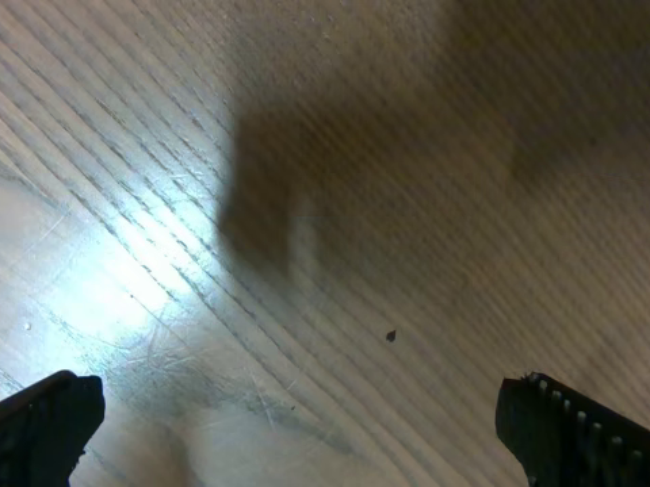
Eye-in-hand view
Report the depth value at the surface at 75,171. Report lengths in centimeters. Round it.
14 cm or so.
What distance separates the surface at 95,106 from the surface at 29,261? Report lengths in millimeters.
About 60 mm, straight-line.
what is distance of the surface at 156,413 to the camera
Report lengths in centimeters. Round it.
Roughly 17 cm from the viewpoint.
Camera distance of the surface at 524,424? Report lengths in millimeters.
Looks like 94 mm.
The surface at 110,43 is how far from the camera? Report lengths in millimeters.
About 129 mm from the camera.
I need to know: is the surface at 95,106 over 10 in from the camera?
no
